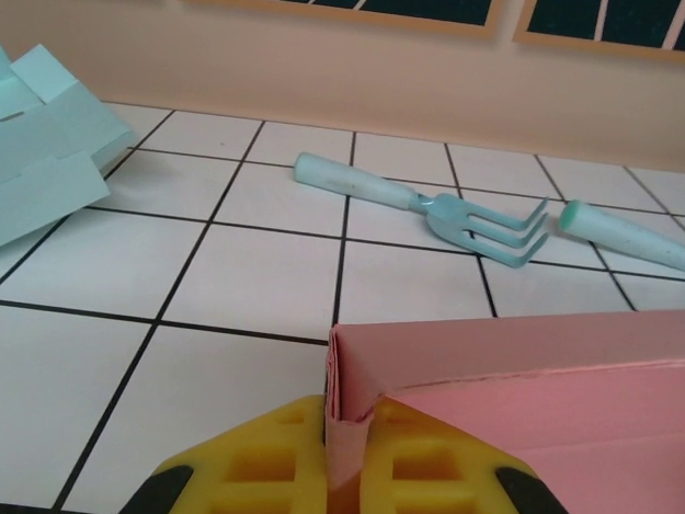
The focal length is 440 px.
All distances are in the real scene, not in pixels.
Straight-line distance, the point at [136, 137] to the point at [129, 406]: 298 mm.
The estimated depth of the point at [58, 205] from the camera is 266 mm.
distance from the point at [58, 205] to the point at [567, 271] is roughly 347 mm
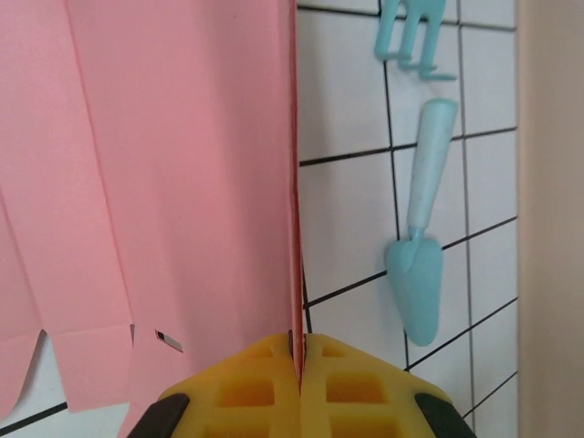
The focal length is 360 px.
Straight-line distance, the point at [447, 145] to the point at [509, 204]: 175 mm.
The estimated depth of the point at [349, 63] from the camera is 258 mm.
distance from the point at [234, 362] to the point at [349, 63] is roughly 239 mm
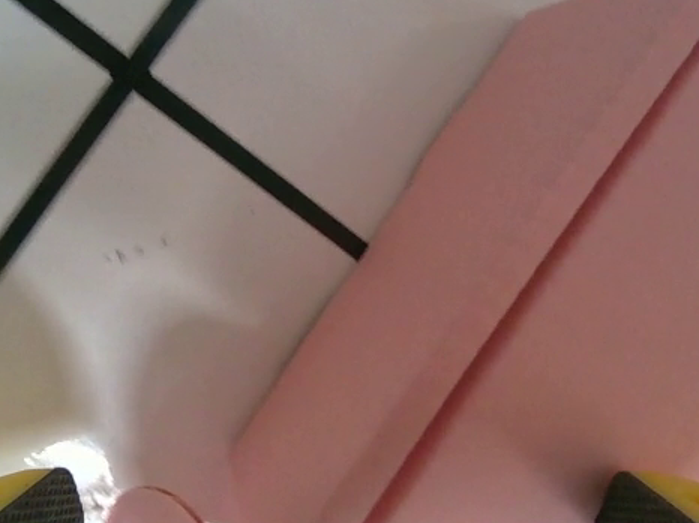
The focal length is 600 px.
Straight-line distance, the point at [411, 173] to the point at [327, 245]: 21 mm.
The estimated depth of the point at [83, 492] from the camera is 108 mm.
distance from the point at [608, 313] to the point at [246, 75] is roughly 68 mm
